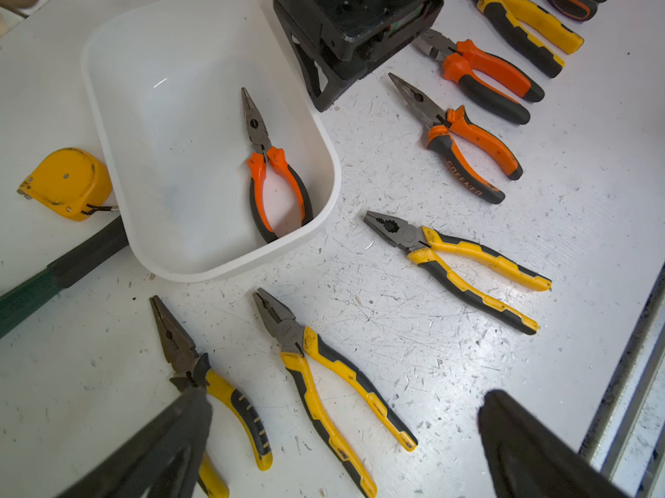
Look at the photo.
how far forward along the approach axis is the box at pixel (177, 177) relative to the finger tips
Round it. 0.22 m
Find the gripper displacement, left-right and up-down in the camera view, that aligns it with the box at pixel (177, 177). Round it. 0.17 m to the left; 0.01 m up
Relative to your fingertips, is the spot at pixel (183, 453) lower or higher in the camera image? lower
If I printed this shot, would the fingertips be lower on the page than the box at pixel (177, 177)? yes
